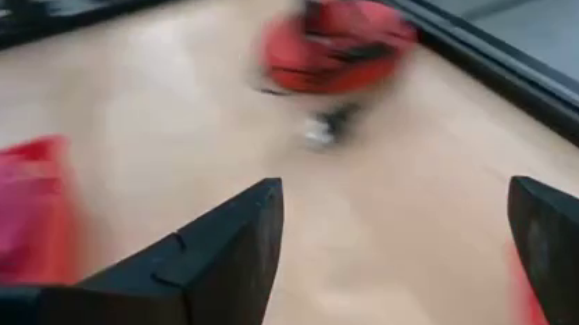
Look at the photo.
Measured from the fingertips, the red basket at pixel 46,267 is 206 mm away.
